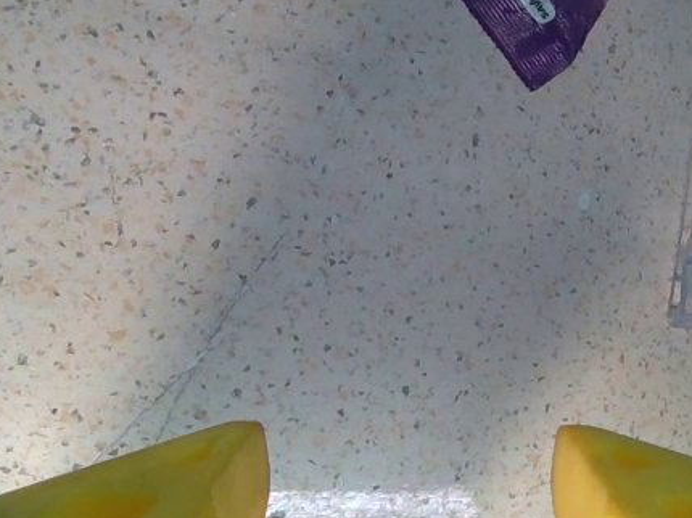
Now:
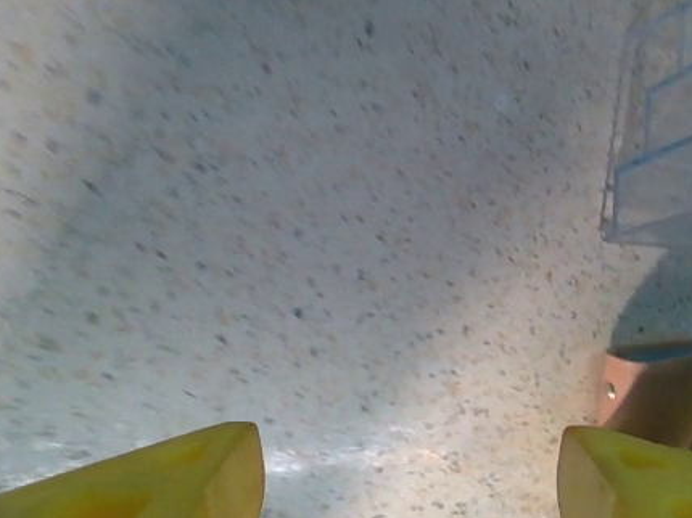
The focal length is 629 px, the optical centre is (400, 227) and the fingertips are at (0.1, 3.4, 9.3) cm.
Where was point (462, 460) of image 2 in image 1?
out of view
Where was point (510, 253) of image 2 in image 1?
[588, 337]
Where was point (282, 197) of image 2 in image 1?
[397, 287]
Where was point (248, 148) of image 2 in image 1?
[371, 245]
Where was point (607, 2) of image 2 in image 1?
[677, 110]
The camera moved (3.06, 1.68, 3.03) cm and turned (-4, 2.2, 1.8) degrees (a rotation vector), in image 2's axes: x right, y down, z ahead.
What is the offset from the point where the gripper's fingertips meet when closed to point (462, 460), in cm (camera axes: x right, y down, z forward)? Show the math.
Same point in image 1: out of view, so can't triangulate
Estimated depth ≈ 26.6 cm
Right of the camera = (x − centre x) × depth ÷ focal length = (462 − 400) × 26.6 ÷ 629 = 2.6 cm
Down from the camera = (y − centre y) × depth ÷ focal length = (460 − 227) × 26.6 ÷ 629 = 9.9 cm
From the fingertips = (right, down, depth) − fingertips = (2.6, 9.9, 26.6) − (0.1, 3.4, 9.3) = (2.5, 6.5, 17.3) cm
Is that point where the fingertips would close? no
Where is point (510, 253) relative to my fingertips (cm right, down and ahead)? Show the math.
Same point in image 1: (588, 337)
Lens distortion: small
With the camera's turn undone = (588, 337) rotated by (4, -2.2, -1.8) degrees = (563, 286)
Disparity in x = 563 − 510 = 53 px
Pixels from centre = 563 − 400 = 163 px
Depth = (focal length × move right − pixels from centre × move ahead) ÷ disparity = (629 × 3.06 − 163 × 3.03) ÷ 53 = (1924.74 − 493.89) ÷ 53 = 1430.85 ÷ 53 = 27.0 cm
Right of the camera = (x − centre x) × depth ÷ focal length = (510 − 400) × 27.0 ÷ 629 = 4.7 cm
Down from the camera = (y − centre y) × depth ÷ focal length = (253 − 227) × 27.0 ÷ 629 = 1.1 cm
From the fingertips = (right, down, depth) − fingertips = (4.7, 1.1, 27.0) − (0.1, 3.4, 9.3) = (4.6, -2.3, 17.7) cm
Is that point where the fingertips would close? no
